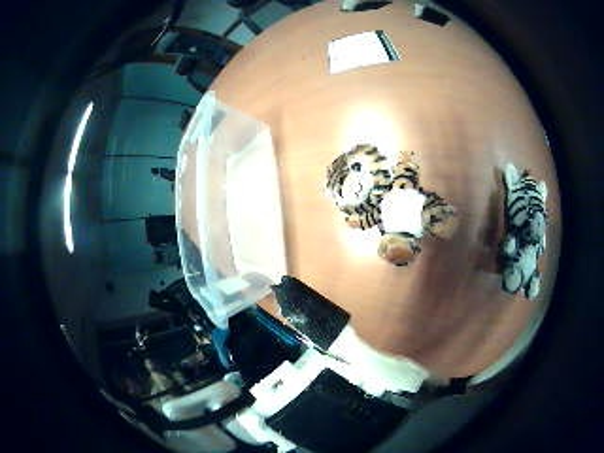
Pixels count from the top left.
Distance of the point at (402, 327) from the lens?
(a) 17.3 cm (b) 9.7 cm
a
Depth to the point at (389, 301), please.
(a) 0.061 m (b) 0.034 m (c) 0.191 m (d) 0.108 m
c
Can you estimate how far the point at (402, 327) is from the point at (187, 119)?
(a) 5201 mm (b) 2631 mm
b
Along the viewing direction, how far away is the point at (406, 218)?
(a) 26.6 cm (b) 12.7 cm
b
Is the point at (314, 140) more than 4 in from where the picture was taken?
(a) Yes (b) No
a
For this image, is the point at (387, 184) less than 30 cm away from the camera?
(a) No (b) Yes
b
